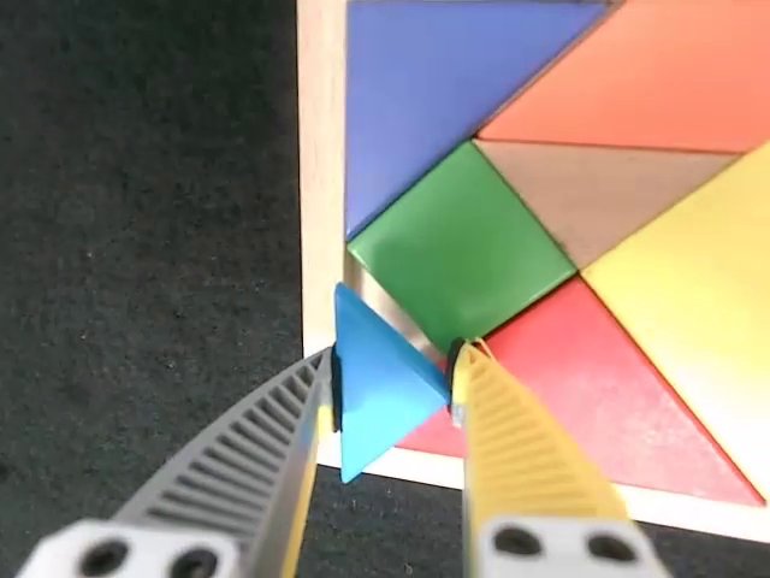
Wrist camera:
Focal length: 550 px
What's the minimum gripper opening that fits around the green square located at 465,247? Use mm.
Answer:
35
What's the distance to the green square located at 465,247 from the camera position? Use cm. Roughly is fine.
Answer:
12
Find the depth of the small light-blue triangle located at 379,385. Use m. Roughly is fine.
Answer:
0.11
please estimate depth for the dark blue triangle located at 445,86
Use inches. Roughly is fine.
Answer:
4
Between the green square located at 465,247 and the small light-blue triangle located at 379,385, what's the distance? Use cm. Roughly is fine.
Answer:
3
